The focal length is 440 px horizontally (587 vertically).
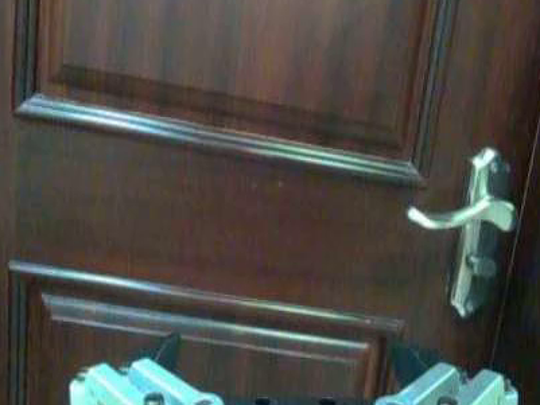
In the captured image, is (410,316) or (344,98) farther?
(410,316)

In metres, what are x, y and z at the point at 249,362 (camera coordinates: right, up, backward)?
(-0.025, -0.147, -0.540)

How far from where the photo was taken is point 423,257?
1.738 ft

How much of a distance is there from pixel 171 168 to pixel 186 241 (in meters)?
0.065

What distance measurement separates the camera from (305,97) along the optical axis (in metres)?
0.490

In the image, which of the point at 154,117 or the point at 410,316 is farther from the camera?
the point at 410,316

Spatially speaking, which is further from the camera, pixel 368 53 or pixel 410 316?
pixel 410 316

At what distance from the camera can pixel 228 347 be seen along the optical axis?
21.03 inches

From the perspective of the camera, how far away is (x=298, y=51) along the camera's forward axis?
48.1cm

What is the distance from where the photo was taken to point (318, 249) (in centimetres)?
51.9

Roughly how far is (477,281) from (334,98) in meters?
0.238

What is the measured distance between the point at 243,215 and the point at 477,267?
0.902 ft

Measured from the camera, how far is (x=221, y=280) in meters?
0.518

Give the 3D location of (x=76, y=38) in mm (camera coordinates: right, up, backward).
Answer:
(-205, 131, -464)

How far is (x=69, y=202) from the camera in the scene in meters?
0.492

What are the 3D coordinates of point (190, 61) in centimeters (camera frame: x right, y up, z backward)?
(-8.6, 11.4, -47.5)

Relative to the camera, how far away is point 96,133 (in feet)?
1.576

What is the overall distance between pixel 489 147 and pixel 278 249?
0.851 feet

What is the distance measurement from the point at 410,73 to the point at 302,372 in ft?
0.965

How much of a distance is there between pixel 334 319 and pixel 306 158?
0.153 m

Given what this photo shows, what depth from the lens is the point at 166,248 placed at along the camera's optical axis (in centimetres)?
50.7
